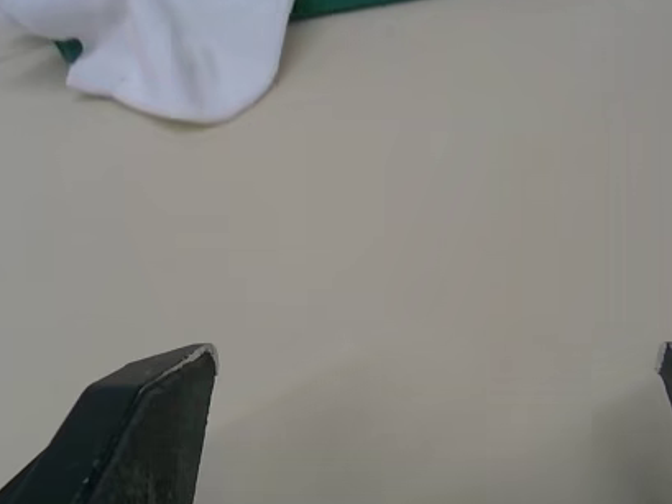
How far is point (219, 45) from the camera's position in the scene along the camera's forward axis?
260 millimetres

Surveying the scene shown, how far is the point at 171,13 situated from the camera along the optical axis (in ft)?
0.874

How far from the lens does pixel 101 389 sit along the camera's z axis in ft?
0.249

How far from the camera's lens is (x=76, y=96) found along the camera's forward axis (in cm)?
28.5

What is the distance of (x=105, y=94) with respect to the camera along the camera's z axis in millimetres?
269

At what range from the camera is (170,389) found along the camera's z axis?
0.263ft

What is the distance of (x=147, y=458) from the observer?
0.232 ft
